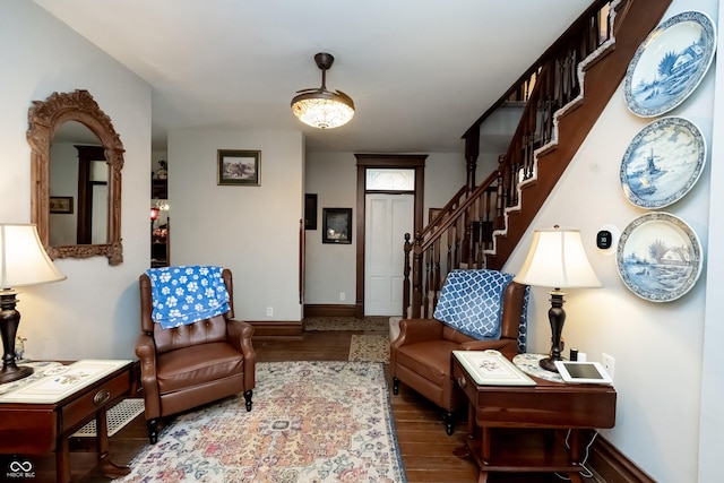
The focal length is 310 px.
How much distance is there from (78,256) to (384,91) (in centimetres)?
267

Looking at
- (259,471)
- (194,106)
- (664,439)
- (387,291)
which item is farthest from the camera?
(387,291)

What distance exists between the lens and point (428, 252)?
3451 millimetres

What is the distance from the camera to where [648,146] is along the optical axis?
1434 mm

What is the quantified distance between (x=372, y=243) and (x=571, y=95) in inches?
130

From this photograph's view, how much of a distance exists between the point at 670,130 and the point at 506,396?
1.40 meters

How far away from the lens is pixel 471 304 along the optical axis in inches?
96.6

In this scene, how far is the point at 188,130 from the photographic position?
12.8 feet

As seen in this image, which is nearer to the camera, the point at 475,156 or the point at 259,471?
the point at 259,471

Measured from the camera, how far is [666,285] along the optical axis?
4.38 feet

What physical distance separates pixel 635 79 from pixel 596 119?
0.29 m

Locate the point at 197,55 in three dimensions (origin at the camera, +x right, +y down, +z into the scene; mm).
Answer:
(-1211, -1364, 2252)

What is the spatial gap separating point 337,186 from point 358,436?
3689 millimetres

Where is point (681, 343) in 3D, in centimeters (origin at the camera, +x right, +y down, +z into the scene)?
(135, 43, 130)

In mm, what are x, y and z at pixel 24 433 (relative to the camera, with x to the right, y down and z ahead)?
(-1396, 795, 1266)

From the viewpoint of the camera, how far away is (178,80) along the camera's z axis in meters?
2.63

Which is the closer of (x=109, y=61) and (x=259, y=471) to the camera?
(x=259, y=471)

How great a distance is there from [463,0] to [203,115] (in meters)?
2.91

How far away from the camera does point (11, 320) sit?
4.79ft

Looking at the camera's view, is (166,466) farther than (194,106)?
No

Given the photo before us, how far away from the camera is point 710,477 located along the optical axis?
1.15m

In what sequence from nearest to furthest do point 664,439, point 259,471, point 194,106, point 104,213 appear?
point 664,439
point 259,471
point 104,213
point 194,106

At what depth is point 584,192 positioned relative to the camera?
73.7 inches
